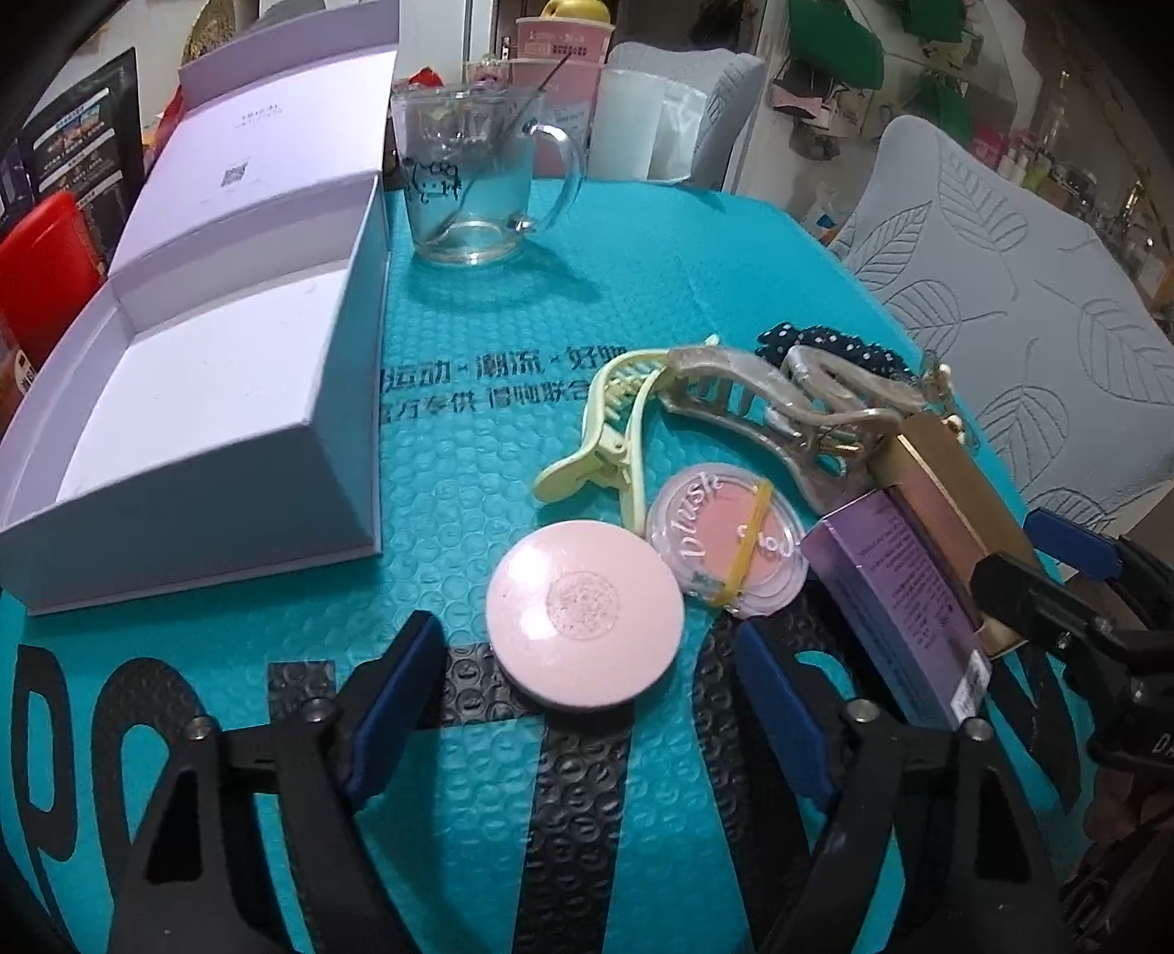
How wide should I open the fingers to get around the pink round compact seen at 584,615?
About 48 millimeters.
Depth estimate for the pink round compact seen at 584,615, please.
About 106 millimeters.
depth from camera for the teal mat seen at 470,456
About 154 millimeters.
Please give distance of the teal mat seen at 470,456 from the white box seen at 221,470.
About 86 millimeters.
